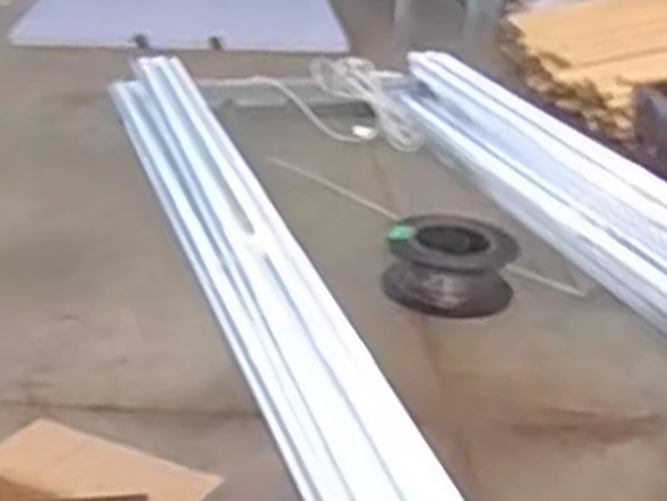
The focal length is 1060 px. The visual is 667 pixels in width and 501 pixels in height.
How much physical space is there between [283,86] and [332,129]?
187 millimetres

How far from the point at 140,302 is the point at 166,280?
0.415ft

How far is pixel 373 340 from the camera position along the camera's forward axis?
178.0 centimetres

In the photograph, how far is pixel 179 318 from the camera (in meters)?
1.776

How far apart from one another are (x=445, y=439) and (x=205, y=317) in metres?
0.496

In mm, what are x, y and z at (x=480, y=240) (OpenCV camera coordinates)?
(259, -18, 1944)

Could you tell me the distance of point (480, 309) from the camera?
1.934m

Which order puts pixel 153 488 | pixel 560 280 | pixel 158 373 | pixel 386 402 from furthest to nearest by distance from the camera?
pixel 560 280 → pixel 158 373 → pixel 386 402 → pixel 153 488

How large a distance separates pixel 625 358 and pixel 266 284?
0.614 metres

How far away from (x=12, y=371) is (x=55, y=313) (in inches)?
6.78

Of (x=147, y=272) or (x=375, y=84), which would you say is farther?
(x=375, y=84)

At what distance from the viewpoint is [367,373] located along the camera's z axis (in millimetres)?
1504

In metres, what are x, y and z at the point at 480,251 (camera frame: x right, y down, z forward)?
(0.258, 0.001, 1.939)

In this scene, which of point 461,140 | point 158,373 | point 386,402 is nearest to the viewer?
point 386,402

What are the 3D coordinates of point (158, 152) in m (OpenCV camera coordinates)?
(-0.410, -0.228, 2.434)

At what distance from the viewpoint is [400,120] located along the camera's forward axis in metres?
2.784

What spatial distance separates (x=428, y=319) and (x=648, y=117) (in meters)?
1.109

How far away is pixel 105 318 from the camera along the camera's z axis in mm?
1736

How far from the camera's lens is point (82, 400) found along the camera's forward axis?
1.545 metres

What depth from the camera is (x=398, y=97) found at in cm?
280.4

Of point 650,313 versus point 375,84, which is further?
point 375,84

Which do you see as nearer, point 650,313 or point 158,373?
point 158,373

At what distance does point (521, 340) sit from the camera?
6.073 feet
